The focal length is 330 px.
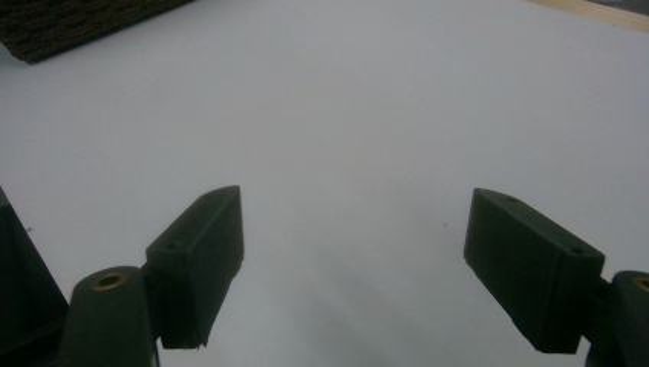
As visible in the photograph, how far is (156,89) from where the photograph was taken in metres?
0.297

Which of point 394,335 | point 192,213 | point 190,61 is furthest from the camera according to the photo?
point 190,61

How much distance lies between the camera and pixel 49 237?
205mm

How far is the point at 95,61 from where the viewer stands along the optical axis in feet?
1.080

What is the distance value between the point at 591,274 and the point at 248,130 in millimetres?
230

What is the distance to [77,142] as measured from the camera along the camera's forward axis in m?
0.258

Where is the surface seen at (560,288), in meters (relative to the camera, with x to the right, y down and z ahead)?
(0.048, 0.021, 0.067)

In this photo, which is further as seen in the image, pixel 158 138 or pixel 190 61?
pixel 190 61

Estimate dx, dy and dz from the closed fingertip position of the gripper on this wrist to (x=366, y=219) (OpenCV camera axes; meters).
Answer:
(0.017, 0.016, 0.092)

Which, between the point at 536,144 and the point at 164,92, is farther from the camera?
the point at 164,92

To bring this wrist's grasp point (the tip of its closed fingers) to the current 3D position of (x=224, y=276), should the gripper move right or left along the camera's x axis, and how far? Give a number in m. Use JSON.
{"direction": "left", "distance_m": 0.034}

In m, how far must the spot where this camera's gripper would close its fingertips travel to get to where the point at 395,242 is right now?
0.092

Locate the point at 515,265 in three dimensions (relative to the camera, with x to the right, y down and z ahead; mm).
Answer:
(45, 19, 78)

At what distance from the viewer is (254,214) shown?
0.210 metres

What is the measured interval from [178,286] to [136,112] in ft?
0.855

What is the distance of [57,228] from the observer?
20.9 centimetres

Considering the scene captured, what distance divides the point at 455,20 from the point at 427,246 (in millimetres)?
277

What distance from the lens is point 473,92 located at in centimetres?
27.6

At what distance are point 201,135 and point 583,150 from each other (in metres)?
0.279

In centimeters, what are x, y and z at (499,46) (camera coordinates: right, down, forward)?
(16.9, -13.2, 31.8)

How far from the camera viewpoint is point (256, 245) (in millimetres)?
196

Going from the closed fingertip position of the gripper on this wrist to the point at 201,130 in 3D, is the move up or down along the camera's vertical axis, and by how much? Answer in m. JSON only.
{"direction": "up", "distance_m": 0.048}

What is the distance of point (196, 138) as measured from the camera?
255 millimetres

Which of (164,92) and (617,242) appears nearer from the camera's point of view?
(617,242)

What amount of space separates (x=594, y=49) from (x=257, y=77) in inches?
12.32

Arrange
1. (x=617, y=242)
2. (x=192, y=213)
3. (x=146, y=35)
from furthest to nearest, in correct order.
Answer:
1. (x=146, y=35)
2. (x=617, y=242)
3. (x=192, y=213)

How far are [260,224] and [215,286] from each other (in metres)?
0.129
